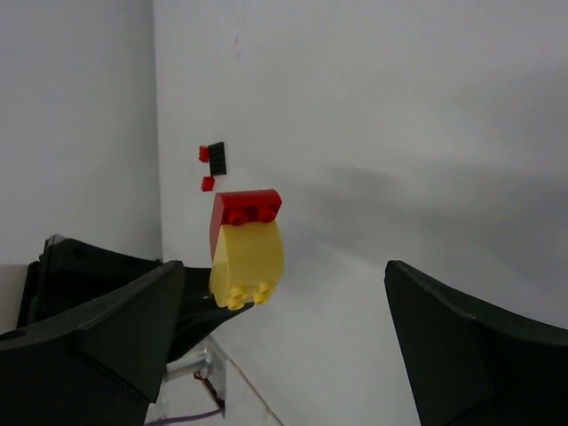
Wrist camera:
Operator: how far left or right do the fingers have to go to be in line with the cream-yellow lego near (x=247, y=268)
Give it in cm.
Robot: 2.0 cm left
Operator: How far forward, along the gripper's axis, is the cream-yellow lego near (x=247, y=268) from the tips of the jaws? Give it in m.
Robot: around 0.020 m
